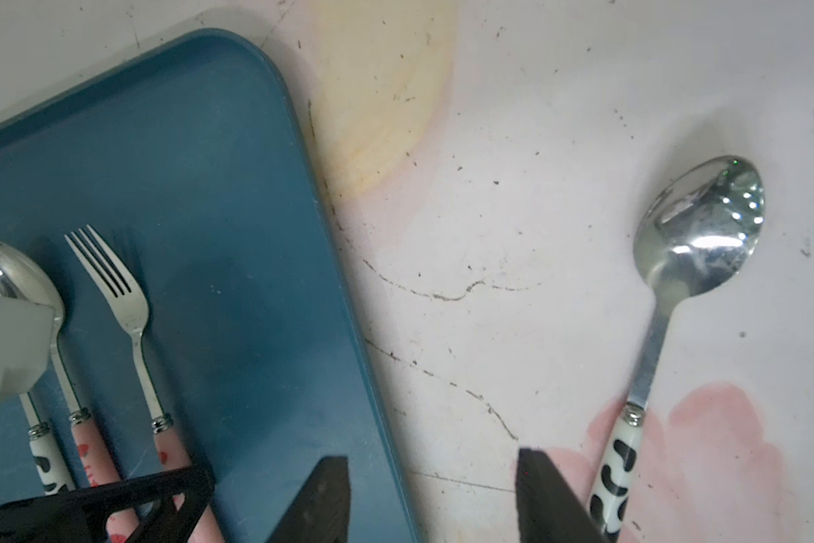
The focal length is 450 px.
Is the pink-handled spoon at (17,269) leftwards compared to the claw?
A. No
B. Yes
B
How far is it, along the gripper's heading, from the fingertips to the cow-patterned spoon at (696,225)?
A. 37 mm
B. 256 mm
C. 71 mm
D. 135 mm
C
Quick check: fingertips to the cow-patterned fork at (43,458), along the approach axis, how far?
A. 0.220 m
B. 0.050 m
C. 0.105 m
C
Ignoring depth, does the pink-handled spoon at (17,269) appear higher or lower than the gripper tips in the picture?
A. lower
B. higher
B
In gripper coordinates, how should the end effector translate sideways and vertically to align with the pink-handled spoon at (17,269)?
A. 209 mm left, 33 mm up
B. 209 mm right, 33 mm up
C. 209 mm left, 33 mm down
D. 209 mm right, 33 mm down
C
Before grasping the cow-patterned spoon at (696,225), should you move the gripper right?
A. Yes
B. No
A
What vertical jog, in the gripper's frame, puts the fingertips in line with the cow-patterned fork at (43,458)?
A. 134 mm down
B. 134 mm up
A
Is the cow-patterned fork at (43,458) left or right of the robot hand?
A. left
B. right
A
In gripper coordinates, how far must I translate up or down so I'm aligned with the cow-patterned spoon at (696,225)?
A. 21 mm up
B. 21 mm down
A
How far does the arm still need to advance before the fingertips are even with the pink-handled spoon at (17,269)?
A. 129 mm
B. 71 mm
A
